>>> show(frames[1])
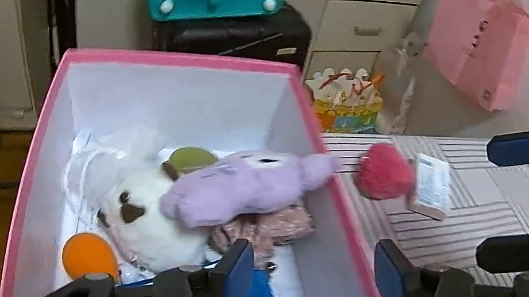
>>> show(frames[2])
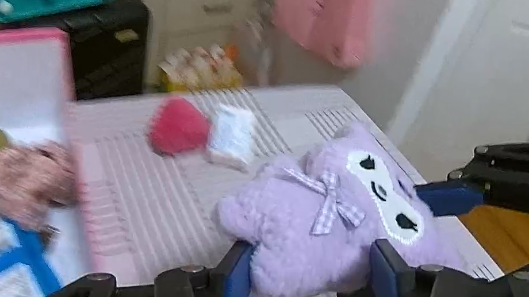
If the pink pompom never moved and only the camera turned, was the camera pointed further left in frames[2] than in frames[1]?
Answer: no
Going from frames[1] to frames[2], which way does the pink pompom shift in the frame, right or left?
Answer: left
